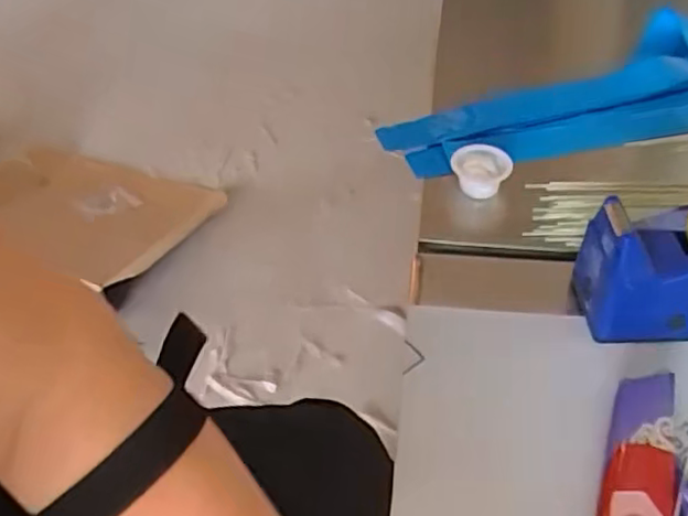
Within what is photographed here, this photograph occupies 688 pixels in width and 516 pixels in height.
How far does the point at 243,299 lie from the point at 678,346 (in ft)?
2.61

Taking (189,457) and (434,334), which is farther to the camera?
(434,334)

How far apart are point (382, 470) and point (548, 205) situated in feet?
0.92

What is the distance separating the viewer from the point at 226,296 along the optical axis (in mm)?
1184

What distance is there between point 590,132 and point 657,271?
0.25 m

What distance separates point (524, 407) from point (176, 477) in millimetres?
342

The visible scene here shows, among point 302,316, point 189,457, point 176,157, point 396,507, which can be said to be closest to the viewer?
point 189,457

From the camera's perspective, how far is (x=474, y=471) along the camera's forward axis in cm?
58.9

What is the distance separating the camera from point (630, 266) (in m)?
0.47

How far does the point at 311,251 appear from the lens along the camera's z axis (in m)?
1.18

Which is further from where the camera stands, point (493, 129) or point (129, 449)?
point (493, 129)

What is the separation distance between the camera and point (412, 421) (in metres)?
0.60

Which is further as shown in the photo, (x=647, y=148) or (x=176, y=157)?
(x=176, y=157)

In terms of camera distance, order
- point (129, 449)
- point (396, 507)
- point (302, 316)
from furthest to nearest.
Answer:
point (302, 316) → point (396, 507) → point (129, 449)

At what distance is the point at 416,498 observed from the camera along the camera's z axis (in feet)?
1.99

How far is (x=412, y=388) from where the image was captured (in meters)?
0.59

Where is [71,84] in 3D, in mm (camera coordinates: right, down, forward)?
(-718, -464, 1802)

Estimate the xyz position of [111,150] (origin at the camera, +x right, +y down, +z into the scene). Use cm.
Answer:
(-51.7, -24.6, 154.5)

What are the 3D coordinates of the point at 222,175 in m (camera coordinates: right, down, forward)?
(-0.241, -0.168, 1.371)

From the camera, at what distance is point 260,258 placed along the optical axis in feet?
3.95

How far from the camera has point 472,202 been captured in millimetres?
619

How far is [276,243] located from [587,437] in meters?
0.75

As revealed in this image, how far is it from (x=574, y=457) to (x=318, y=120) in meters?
0.93
